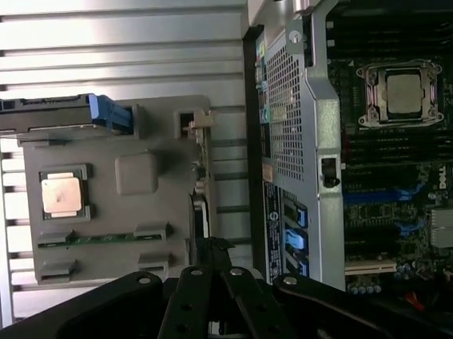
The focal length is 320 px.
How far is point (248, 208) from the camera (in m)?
0.379
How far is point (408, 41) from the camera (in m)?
0.357
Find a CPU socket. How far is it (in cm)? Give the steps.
Location: (400, 89)
Endpoints: (366, 95), (436, 93)
Size in pixels = √((436 - 366)² + (95 - 93)²) = 70 px
Real size ≈ 8.3 cm
Depth = focal length · real size / size in pixels = 320 · 8.3 / 70 = 37.9 cm
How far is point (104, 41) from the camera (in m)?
0.369
